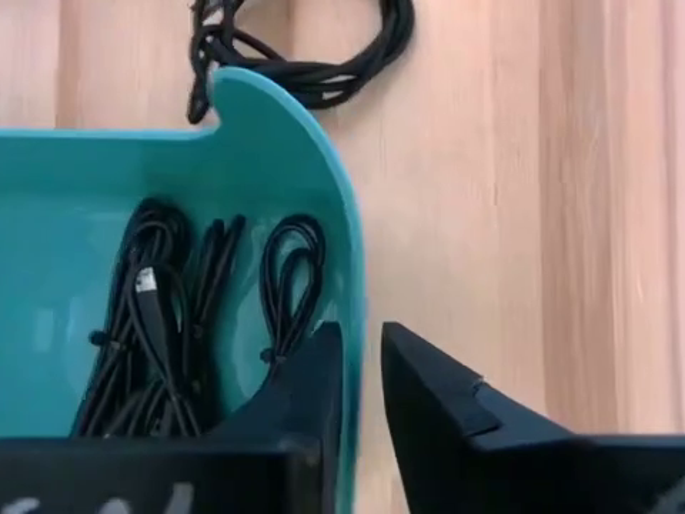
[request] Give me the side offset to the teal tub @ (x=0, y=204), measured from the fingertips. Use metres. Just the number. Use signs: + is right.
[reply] -0.183
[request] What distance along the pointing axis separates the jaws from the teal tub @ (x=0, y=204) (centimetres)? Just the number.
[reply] 14.3
